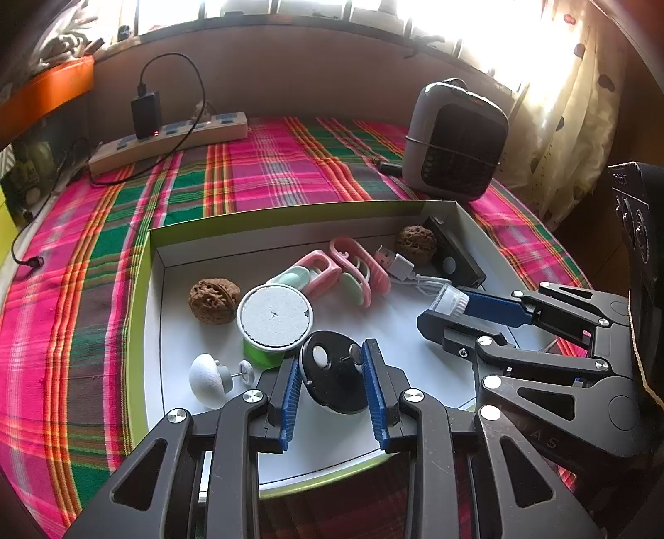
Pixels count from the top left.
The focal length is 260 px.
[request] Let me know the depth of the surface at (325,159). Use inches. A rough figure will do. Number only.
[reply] 11
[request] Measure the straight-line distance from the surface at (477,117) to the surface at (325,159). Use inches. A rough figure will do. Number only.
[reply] 7
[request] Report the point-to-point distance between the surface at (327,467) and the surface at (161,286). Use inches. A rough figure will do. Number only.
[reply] 6
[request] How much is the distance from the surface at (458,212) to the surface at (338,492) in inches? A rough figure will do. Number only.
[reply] 9
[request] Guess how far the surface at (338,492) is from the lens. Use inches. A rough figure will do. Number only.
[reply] 4
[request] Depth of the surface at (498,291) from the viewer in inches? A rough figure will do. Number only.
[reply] 7
